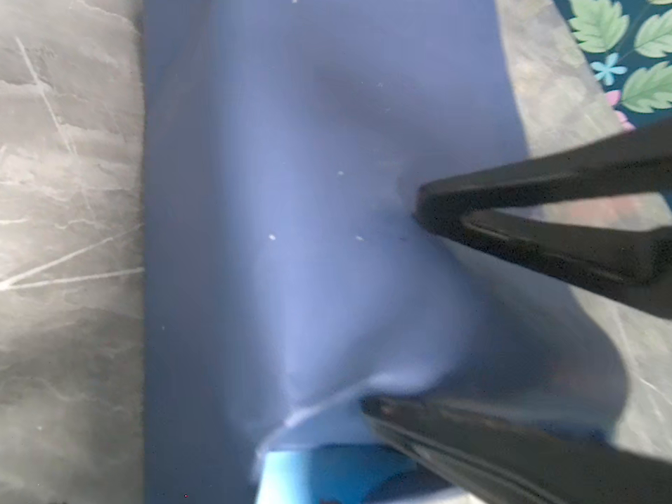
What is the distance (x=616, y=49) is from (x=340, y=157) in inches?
26.13

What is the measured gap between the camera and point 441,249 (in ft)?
0.502

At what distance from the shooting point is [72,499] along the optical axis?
123 millimetres

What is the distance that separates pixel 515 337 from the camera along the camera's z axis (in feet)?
0.503

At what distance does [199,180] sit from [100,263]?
56mm

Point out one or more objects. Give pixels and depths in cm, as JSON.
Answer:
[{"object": "paper", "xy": [294, 128], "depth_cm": 13.2}]

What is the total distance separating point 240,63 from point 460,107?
90 mm

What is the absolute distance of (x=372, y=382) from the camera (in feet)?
0.367

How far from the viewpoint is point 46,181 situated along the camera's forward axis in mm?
150

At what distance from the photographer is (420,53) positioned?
0.619 feet

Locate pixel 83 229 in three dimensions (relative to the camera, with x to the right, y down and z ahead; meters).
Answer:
(-0.090, -0.008, 0.154)

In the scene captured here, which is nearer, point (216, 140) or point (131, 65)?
point (216, 140)

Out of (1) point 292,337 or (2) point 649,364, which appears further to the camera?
(2) point 649,364

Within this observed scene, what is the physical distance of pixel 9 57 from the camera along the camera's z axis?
15.6 centimetres

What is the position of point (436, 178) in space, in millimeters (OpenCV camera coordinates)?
(29, -22, 166)

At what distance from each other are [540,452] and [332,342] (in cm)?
4.2

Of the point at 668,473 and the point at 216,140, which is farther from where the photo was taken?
the point at 216,140

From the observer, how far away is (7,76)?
0.502ft
